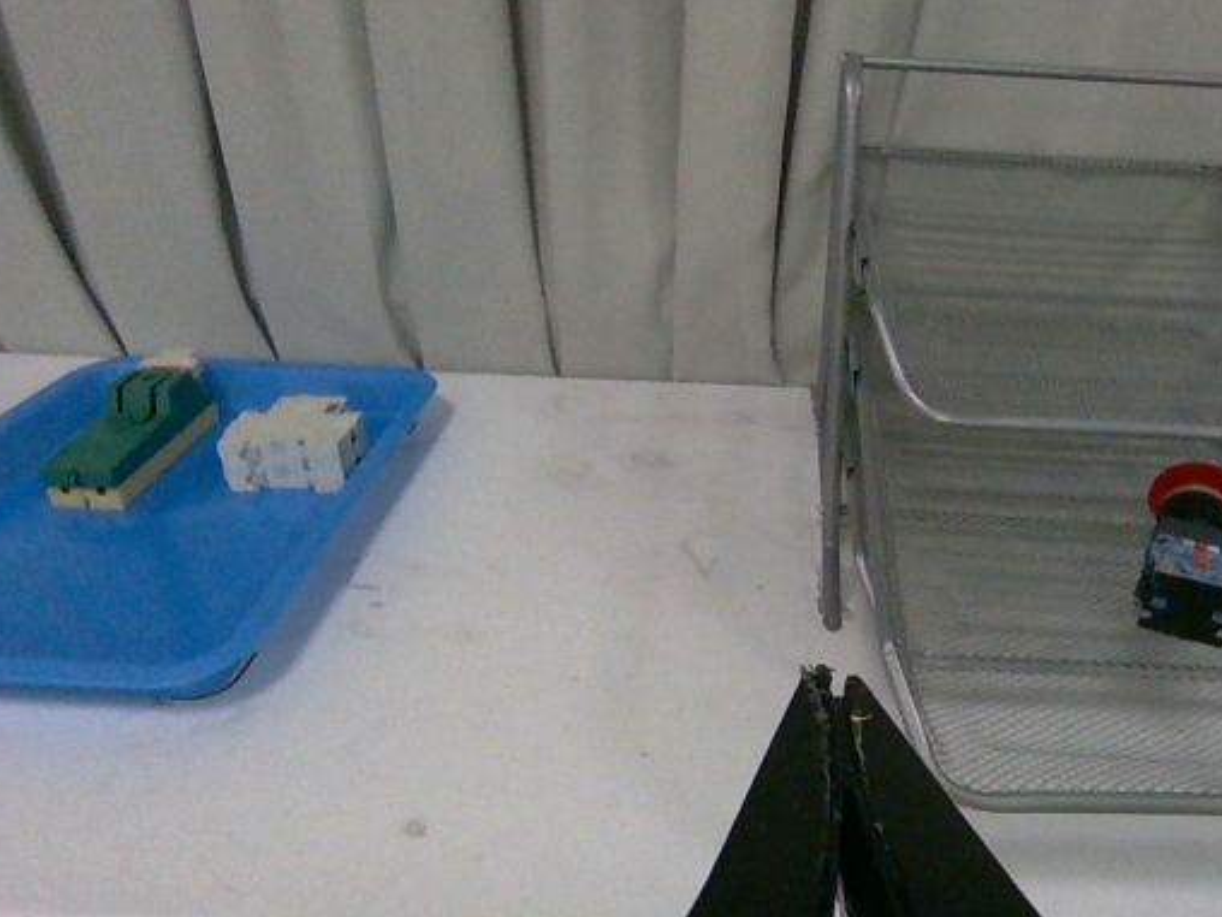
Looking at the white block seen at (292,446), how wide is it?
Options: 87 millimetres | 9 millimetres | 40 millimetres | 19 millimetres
87 millimetres

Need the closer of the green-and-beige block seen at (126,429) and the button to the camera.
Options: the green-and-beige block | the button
the button

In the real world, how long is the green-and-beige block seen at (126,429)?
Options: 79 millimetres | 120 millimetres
120 millimetres

